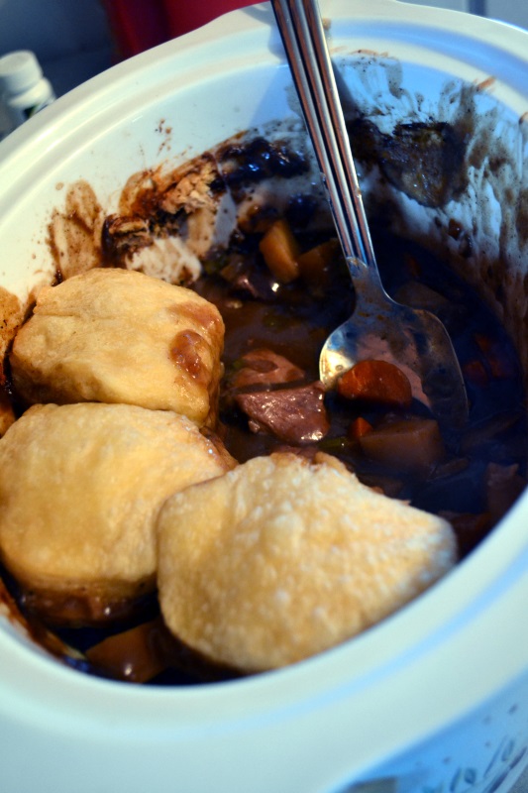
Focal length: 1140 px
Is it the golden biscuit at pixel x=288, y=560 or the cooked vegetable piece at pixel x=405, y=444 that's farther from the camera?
cooked vegetable piece
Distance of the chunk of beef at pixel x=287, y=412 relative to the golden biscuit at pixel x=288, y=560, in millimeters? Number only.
103
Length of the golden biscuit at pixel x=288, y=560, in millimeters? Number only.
80
